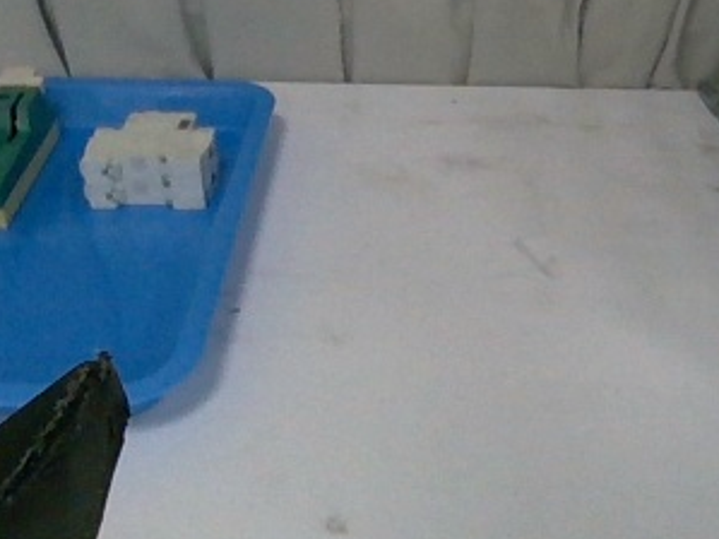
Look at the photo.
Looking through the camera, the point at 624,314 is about fifty-two centimetres away.
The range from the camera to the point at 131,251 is fifty-seven centimetres.
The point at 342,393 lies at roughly forty-seven centimetres from the camera.
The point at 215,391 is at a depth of forty-seven centimetres.
